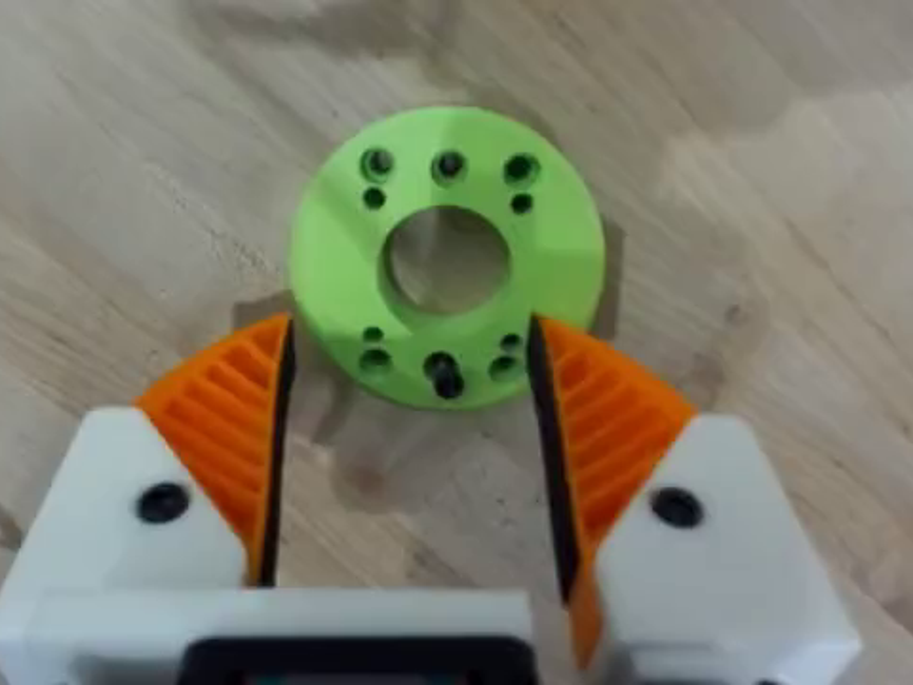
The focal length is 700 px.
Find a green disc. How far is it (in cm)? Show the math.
Location: (432, 360)
Edge pixels: (339, 364), (551, 145)
Span in pixels = sqrt((551 - 339)^2 + (364 - 145)^2) = 305 px
Physical span ≈ 8.9 cm
Depth = focal length * physical span / span in pixels = 700 * 8.9 / 305 = 20.4 cm
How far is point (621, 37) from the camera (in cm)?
19.2
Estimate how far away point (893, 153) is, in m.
0.197
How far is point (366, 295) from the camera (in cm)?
20.0
